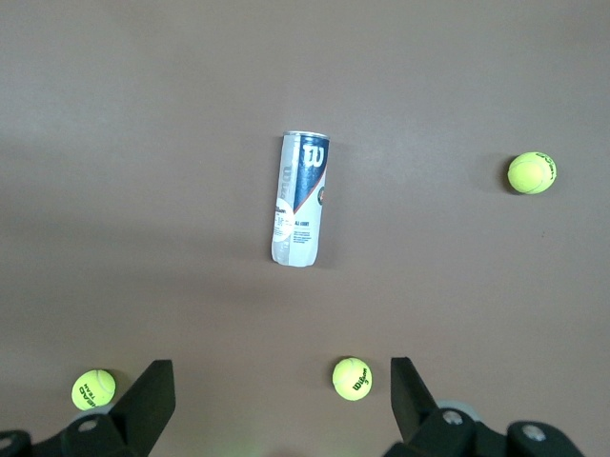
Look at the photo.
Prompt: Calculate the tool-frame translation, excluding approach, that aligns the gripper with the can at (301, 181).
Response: Right by 6 mm and up by 87 mm.

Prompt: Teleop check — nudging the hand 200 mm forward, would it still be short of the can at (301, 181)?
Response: Yep.

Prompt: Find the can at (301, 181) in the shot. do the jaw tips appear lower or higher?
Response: Lower.

